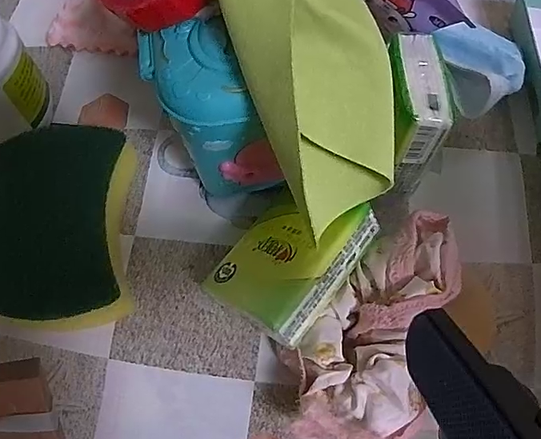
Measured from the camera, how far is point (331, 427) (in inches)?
6.84

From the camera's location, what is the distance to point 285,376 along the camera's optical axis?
0.206 meters

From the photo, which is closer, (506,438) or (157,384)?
(506,438)

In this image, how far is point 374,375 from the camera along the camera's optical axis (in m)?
0.177

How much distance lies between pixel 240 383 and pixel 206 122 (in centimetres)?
11.2

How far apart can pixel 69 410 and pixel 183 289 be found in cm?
7.9

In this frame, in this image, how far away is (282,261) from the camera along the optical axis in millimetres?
192

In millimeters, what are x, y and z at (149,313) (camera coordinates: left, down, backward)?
(54, 43, -217)

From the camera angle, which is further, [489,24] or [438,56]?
[489,24]

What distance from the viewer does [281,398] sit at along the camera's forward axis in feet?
0.665

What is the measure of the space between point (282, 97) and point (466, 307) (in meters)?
0.131

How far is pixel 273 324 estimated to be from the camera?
17.7 cm

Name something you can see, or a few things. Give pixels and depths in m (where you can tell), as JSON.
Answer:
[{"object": "teal pouch", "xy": [206, 119], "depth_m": 0.165}, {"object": "light green cloth", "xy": [298, 39]}, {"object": "pink floral cloth", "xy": [382, 343], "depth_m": 0.186}]

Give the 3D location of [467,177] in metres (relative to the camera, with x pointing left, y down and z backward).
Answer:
(-0.103, -0.019, -0.240)

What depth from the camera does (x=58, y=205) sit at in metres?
0.205

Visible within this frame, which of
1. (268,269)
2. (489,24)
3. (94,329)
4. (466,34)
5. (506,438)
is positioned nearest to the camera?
(506,438)

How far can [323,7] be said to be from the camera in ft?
0.497

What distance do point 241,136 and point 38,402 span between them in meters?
0.153
